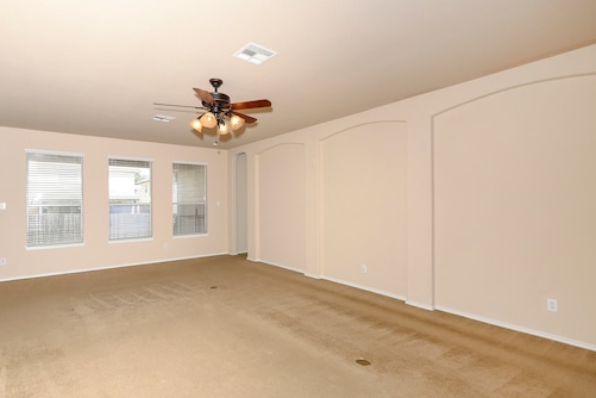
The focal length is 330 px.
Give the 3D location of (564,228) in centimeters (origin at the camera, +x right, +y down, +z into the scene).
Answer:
(259, 30, 346)

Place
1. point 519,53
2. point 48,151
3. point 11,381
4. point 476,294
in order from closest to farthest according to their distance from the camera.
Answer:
point 11,381
point 519,53
point 476,294
point 48,151

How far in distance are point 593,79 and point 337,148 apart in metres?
3.20

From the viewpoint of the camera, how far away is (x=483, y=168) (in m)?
4.01

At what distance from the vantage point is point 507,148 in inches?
151

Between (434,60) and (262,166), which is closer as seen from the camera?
(434,60)

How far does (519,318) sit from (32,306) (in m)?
5.94

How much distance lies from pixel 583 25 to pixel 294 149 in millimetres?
4446

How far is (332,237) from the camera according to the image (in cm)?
583

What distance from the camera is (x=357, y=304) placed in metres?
4.53

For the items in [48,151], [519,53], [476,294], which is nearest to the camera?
[519,53]

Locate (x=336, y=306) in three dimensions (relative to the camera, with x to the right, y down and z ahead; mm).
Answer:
(494, 1449, 4421)

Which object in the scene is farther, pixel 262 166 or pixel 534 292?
pixel 262 166

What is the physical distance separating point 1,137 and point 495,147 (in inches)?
300

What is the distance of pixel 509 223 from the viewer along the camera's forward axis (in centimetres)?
379

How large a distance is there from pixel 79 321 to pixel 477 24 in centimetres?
495

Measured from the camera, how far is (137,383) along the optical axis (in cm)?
241

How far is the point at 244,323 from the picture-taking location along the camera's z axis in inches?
146

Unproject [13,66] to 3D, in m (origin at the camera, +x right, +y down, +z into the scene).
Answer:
(-2.85, -1.33, 3.15)

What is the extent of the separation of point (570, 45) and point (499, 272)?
2.29 m

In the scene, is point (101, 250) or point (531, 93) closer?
point (531, 93)

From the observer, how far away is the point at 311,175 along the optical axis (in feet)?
20.3

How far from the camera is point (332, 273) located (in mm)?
5828
